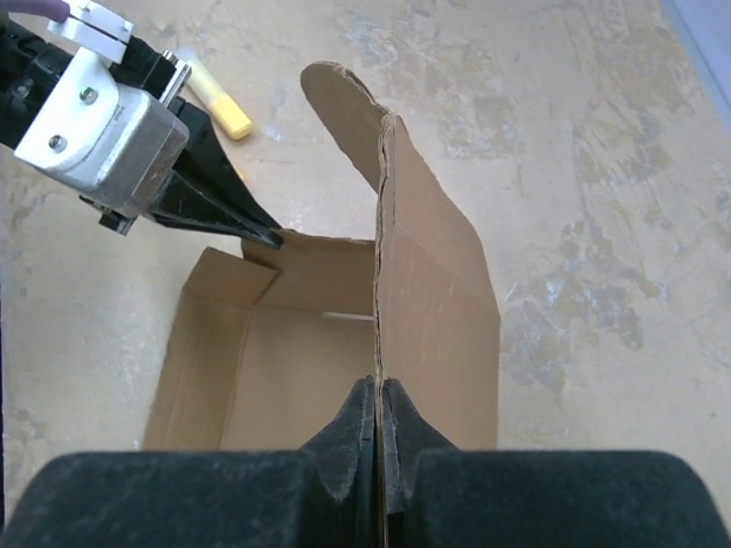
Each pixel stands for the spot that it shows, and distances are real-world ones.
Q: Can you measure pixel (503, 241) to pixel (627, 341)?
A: around 5.4 inches
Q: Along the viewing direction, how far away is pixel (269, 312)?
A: around 16.8 inches
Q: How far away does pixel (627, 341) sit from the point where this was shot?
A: around 16.9 inches
